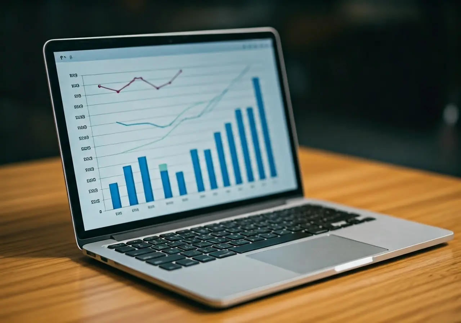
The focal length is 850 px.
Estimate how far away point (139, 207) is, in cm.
79.5
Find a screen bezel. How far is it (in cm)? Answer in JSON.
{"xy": [146, 43], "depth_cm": 82.8}
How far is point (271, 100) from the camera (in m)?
0.91
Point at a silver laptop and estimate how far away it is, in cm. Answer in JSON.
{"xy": [201, 169], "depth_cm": 84.3}
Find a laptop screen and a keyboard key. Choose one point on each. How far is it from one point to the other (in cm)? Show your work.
Laptop screen: at (174, 127), depth ≈ 83.4 cm
Keyboard key: at (269, 242), depth ≈ 74.8 cm
Difference across the image ≈ 13.7 cm
Depth difference = 83.4 - 74.8 = 8.6 cm
Total distance = √(difference across the image² + depth difference²) = √(13.7² + 8.6²) = 16.2 cm
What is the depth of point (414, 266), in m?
0.72
